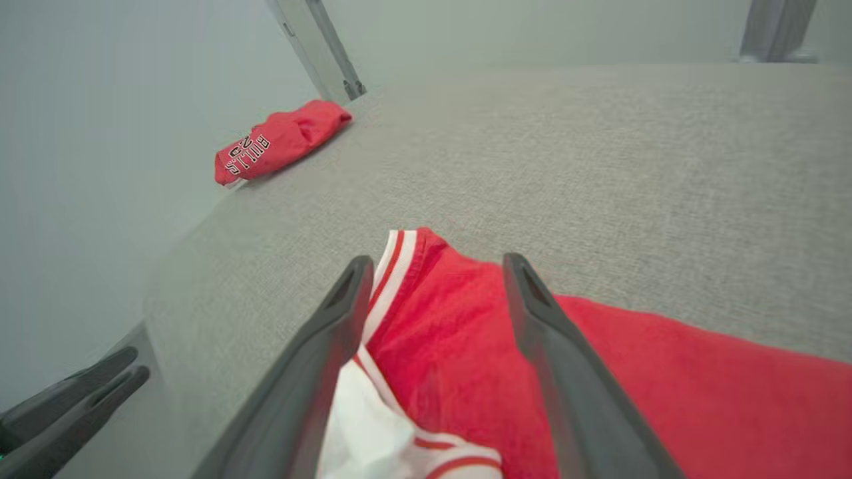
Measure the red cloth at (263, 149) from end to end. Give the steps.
Real size ~ 19.5 cm
Edges: (215, 178), (337, 105)
Size in the image = sqrt((337 - 215)**2 + (178 - 105)**2) = 142 px
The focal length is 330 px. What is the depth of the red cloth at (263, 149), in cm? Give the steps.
Distance from the camera = focal length * real size / size in the image = 330 * 19.5 / 142 = 45.3 cm
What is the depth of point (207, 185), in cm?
89.0
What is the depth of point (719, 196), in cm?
16.6
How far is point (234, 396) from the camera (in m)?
0.222
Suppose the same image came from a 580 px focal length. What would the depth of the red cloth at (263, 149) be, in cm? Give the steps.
Distance from the camera = focal length * real size / size in the image = 580 * 19.5 / 142 = 79.6 cm
